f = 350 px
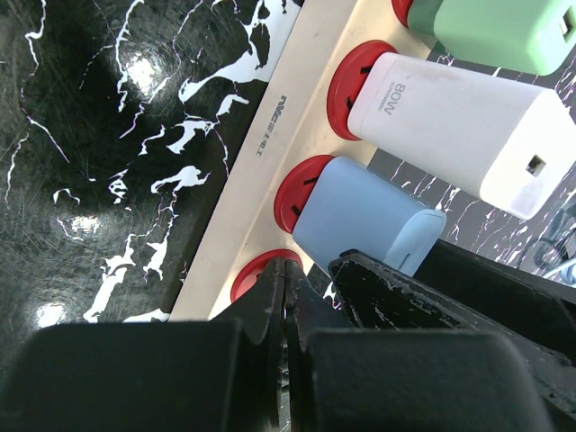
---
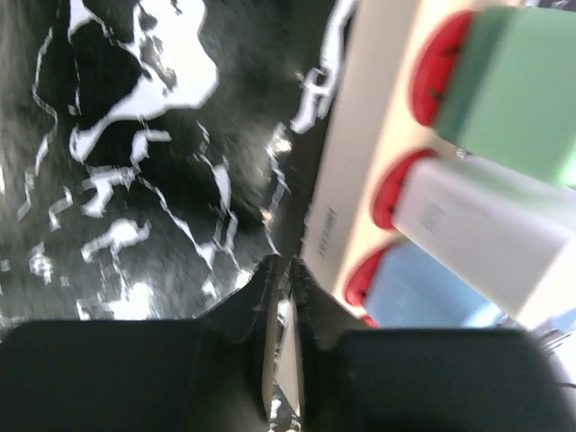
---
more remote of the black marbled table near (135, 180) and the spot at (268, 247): the spot at (268, 247)
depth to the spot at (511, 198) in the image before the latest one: 10.5 cm
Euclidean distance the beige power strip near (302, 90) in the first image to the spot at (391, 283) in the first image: 7.3 cm
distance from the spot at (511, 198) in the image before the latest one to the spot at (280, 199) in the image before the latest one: 7.7 cm
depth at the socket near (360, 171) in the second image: 12.9 cm
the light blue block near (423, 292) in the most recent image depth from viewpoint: 13.4 cm
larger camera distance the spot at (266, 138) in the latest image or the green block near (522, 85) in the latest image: the spot at (266, 138) in the latest image
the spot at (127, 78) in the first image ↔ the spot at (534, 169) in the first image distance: 13.3 cm
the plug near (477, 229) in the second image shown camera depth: 11.0 cm
